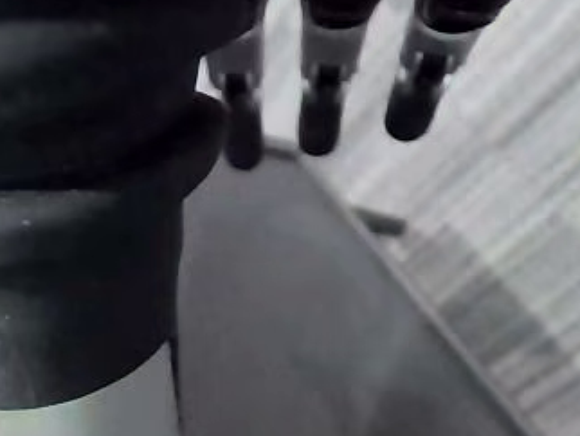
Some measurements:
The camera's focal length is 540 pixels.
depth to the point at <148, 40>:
5.0 centimetres
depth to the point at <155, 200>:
5.9 centimetres
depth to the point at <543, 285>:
60.1 centimetres
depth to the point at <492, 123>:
62.8 centimetres
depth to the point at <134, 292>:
6.4 centimetres
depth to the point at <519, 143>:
61.1 centimetres
